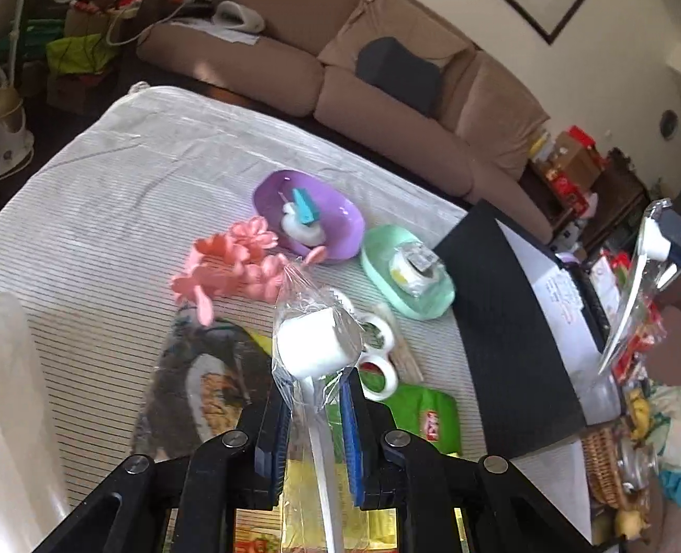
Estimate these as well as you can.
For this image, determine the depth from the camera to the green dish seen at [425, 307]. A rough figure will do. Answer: The green dish seen at [425, 307] sits 37 centimetres from the camera.
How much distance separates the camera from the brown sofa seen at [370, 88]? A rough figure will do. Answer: The brown sofa seen at [370, 88] sits 105 centimetres from the camera.
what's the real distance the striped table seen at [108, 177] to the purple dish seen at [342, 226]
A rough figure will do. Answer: Measured in 3D, the distance from the striped table seen at [108, 177] to the purple dish seen at [342, 226] is 27 centimetres.
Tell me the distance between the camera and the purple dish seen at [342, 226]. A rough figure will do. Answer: From where the picture was taken, the purple dish seen at [342, 226] is about 38 centimetres away.
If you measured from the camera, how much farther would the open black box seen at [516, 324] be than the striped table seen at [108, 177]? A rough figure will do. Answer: From the viewpoint, the open black box seen at [516, 324] is farther than the striped table seen at [108, 177] by approximately 6 centimetres.
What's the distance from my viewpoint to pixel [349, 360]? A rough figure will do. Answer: From where the picture was taken, pixel [349, 360] is about 10 centimetres away.
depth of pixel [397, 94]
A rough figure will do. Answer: From the lens, pixel [397, 94] is about 114 centimetres away.
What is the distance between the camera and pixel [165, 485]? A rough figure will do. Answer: Pixel [165, 485] has a depth from the camera of 6 centimetres.
